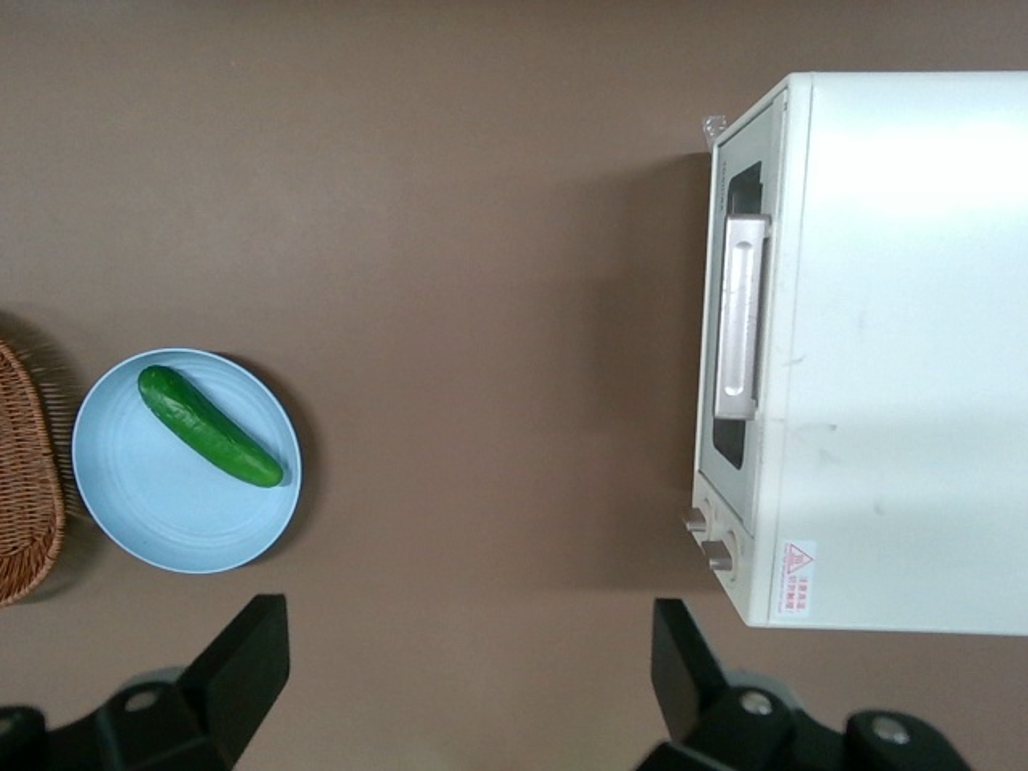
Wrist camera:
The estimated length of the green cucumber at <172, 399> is 16.2 cm.
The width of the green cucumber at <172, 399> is 4.2 cm.
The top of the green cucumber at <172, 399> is 3.8 cm above the table.
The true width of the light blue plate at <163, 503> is 22.8 cm.
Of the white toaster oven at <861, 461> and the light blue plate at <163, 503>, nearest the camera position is the white toaster oven.
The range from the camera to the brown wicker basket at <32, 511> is 62.9 cm.
